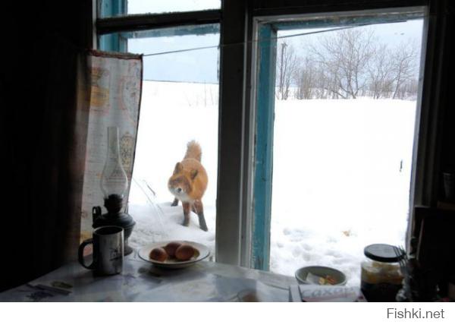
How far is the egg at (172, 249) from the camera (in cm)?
126.1
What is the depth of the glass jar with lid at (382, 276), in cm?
90.9
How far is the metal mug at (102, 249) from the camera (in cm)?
113.8
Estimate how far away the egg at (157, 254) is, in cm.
122.0
